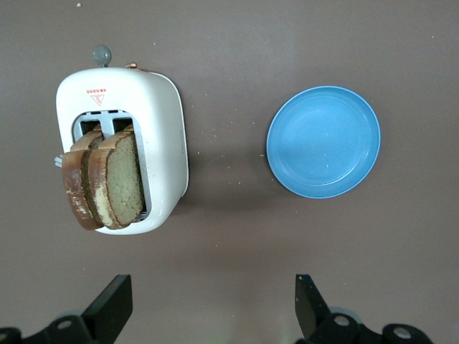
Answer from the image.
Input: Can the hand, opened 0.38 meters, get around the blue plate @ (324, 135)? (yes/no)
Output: yes
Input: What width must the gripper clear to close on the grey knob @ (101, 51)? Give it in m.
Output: It's about 0.023 meters across.
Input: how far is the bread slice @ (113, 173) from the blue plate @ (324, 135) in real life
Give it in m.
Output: That's roughly 0.360 meters.
